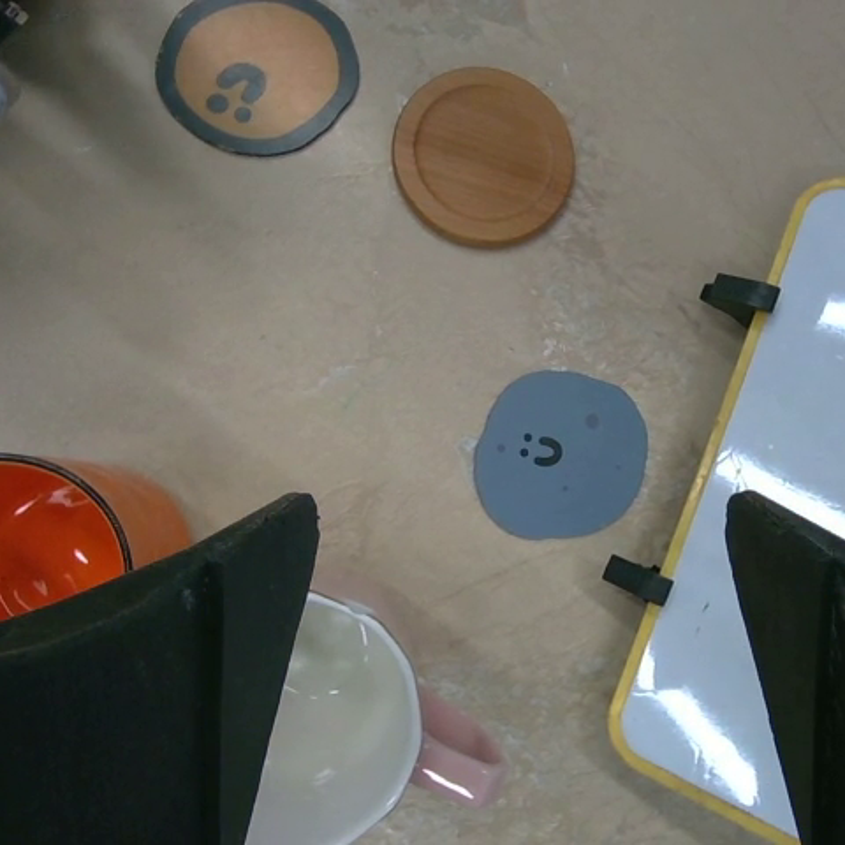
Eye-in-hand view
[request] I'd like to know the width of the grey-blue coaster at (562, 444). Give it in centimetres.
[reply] Approximately 8.5 cm.
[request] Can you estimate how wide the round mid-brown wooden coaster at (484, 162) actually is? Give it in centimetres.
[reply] 8.9 cm
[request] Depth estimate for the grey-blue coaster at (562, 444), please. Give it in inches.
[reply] The depth is 13.5 in.
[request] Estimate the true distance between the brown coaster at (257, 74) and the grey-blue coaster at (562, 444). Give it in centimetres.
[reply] Roughly 23.0 cm.
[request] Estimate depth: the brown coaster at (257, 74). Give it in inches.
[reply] Maybe 12.8 in.
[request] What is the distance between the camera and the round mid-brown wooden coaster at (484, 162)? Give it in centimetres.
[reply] The camera is 34.0 cm from the round mid-brown wooden coaster at (484, 162).
